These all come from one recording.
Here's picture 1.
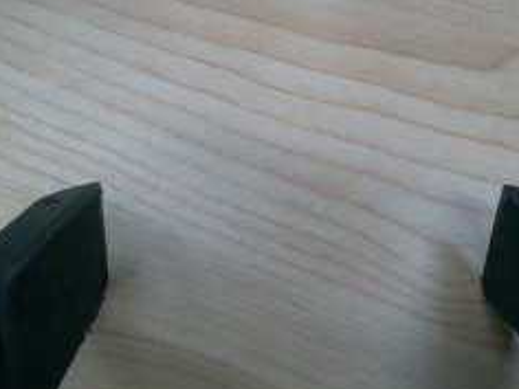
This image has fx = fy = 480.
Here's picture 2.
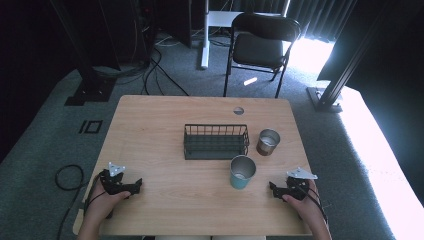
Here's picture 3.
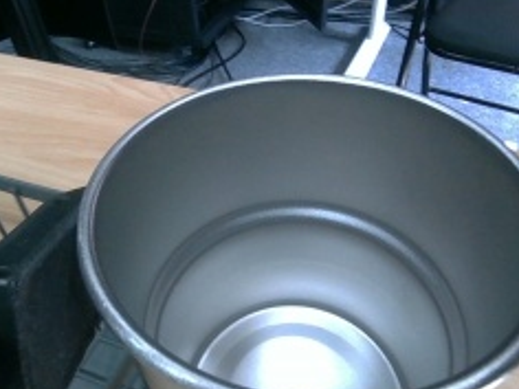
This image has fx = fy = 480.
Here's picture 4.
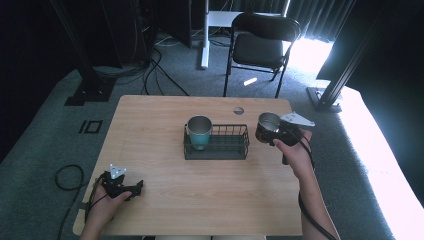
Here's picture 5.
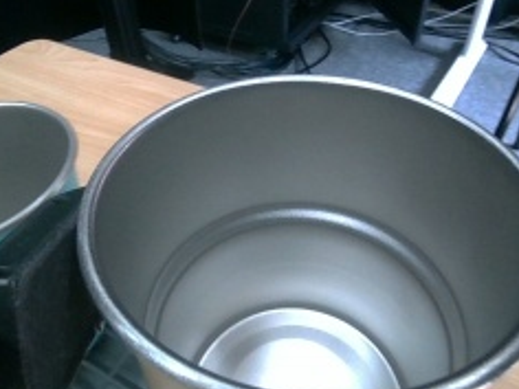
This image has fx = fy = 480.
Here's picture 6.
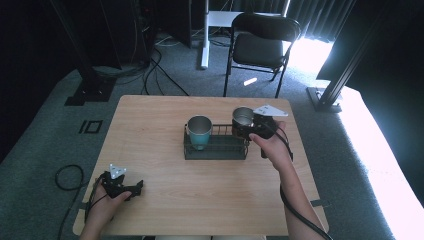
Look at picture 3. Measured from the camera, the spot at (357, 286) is 12.7 cm away.
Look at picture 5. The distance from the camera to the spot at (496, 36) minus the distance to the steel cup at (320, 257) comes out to 170.3 cm.
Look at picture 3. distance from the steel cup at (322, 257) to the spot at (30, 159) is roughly 35.1 cm
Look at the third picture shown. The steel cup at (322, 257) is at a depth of 12.8 cm.
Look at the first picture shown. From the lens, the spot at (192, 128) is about 12.1 cm away.
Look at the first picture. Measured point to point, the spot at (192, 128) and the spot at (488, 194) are 7.3 cm apart.
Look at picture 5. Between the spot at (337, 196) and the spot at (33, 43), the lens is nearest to the spot at (337, 196).
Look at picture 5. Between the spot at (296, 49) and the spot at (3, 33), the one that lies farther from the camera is the spot at (296, 49).
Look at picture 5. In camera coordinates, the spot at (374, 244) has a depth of 11.9 cm.
